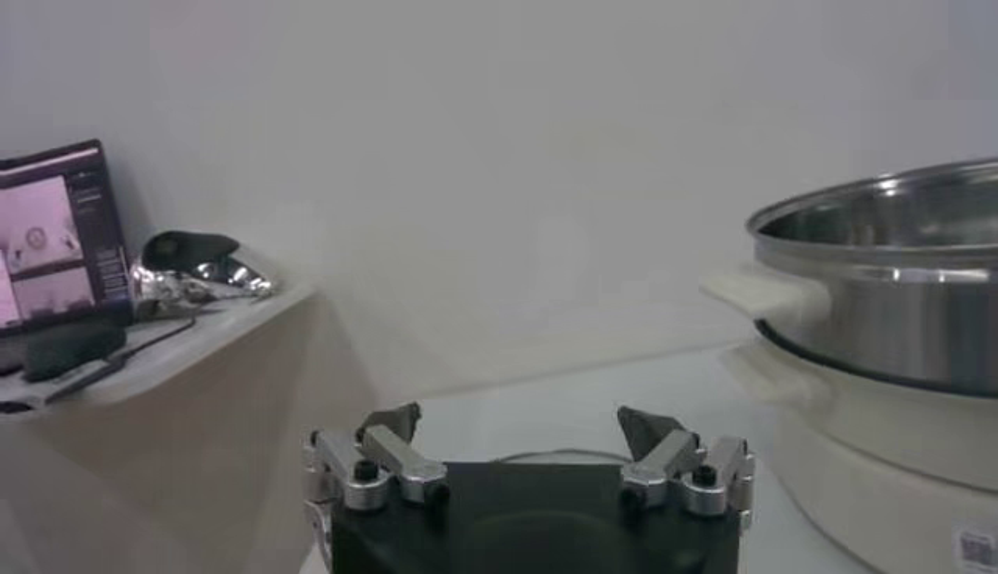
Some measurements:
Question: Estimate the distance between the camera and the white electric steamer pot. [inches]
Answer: 10.5

